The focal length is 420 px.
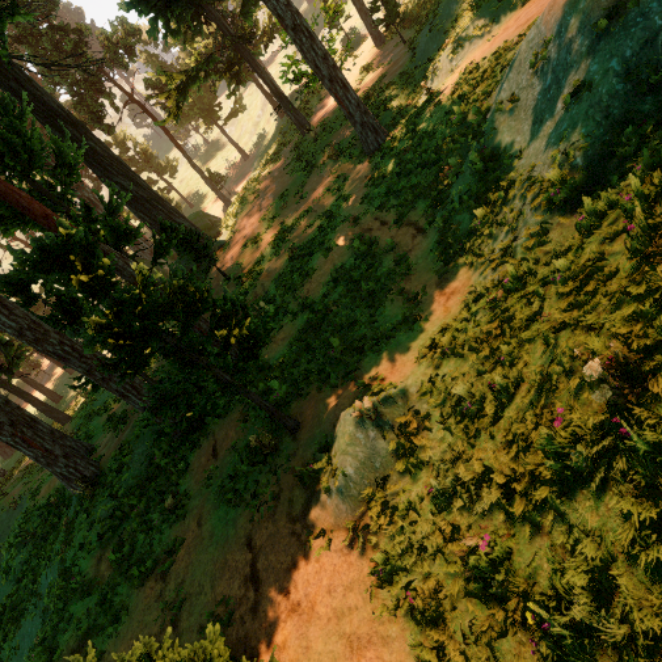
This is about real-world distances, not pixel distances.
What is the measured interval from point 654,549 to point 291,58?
22012 millimetres

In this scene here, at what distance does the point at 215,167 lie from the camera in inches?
2373

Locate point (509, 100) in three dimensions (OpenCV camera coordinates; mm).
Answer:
(4248, -5452, 9921)

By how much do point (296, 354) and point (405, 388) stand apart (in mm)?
4953

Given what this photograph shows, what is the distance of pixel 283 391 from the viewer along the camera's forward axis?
434 inches

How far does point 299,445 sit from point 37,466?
969 inches

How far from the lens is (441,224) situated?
10612mm

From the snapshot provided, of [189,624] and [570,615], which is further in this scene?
[189,624]

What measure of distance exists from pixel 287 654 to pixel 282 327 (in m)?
9.10

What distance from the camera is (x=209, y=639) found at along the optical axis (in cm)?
581

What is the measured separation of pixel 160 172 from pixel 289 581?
53.7m

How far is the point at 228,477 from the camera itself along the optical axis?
10.5 meters

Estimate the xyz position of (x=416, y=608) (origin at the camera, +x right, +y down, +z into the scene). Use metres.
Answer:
(1.20, 3.88, 5.66)

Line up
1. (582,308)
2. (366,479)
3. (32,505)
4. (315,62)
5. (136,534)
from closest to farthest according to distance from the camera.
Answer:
1. (582,308)
2. (366,479)
3. (136,534)
4. (315,62)
5. (32,505)

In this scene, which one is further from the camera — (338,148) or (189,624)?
(338,148)

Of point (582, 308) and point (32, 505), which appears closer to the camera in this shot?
point (582, 308)

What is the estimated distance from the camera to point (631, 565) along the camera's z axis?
3.21 meters

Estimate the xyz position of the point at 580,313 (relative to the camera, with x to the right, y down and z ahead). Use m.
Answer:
(3.06, -0.20, 4.98)

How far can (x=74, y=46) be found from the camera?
32754 mm

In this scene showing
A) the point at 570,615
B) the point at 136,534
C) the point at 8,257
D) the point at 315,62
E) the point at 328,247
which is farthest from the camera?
the point at 8,257

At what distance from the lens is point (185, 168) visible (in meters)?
68.5

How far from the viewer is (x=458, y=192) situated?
10.6 meters

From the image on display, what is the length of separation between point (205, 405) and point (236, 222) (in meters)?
20.0
